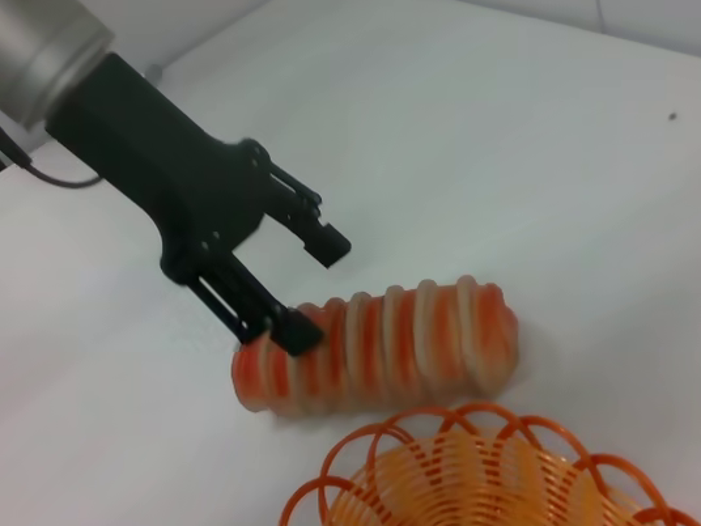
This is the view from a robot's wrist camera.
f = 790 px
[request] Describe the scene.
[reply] A black robotic gripper reaches in from the upper left over a white surface. Beneath its fingers lies a ridged, orange-red and cream roll that looks like toy bread. Part of an orange woven basket with a looped rim shows at the bottom.
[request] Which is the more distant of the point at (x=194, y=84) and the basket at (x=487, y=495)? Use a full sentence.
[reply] Looking at the point at (x=194, y=84) and the basket at (x=487, y=495), the one further back is the point at (x=194, y=84).
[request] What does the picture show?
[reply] A black two-fingered gripper is poised over a ridged orange and cream bread-like object beside an orange woven basket on a white surface.
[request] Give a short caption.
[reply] Gripper over bread-like roll near orange basket
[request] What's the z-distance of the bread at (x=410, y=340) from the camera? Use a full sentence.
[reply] The estimated depth of the bread at (x=410, y=340) from the camera is 35.3cm.
